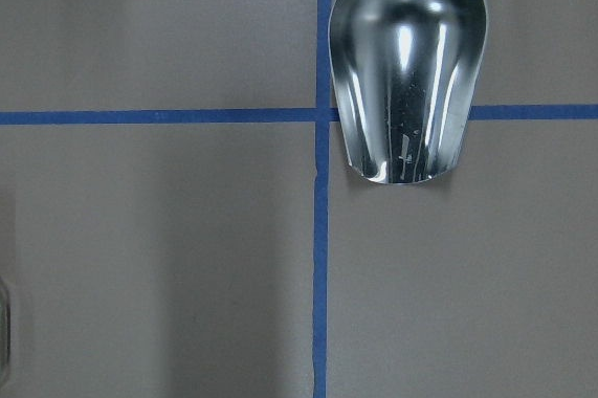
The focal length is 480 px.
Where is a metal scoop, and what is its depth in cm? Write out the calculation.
Pixel: (407, 19)
Endpoints: (331, 61), (480, 61)
Apparent size = 480 − 331 = 149 px
Physical size ≈ 9.1 cm
Depth = focal length × physical size ÷ apparent size = 480 × 9.1 ÷ 149 = 29.3 cm
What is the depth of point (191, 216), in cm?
36.1
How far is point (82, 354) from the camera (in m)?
0.37
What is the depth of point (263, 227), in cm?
35.4
